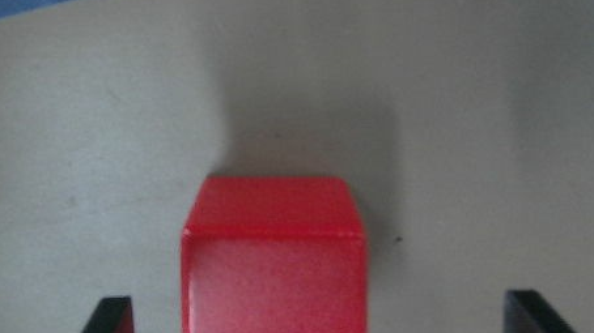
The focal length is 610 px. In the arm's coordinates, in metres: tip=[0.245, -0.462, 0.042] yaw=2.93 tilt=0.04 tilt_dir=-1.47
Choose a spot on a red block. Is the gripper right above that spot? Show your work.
Red block: pixel (274, 247)
Going straight down, the gripper lands at: (313, 301)
Offset right in the picture ~ -0.010 m
Offset up in the picture ~ 0.015 m
Picture right, in the arm's axes = (cos(yaw), sin(yaw)) = (cos(2.93), sin(2.93)) = (-0.978, 0.210)
Picture up, in the arm's axes = (-sin(yaw), cos(yaw)) = (-0.210, -0.978)
Move = offset right * picture right + offset up * picture up = -0.010 * (-0.978, 0.210) + 0.015 * (-0.210, -0.978) = (0.007, -0.017) m
New position = tip + move = (0.245, -0.462) + (0.007, -0.017) = (0.252, -0.479) m
Distance to move = sqrt(0.007**2 + (-0.017)**2) = 0.018 m
Lined up (within 0.02 m)? 0.018 < 0.02, so yes
